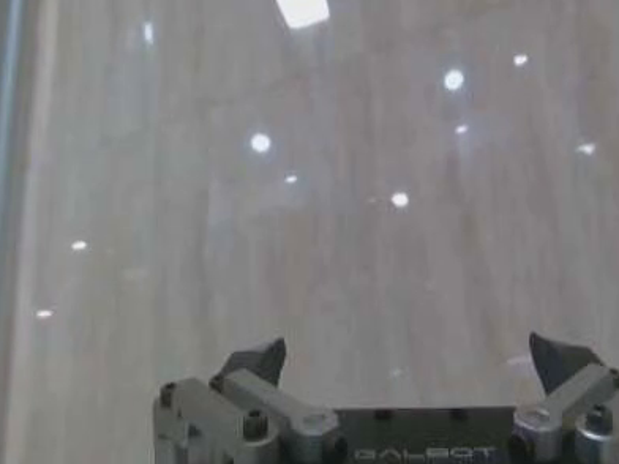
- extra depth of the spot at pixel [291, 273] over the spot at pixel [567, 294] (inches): 6.3
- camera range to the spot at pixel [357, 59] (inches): 31.7
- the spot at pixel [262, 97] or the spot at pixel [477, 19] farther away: spot at pixel [262, 97]
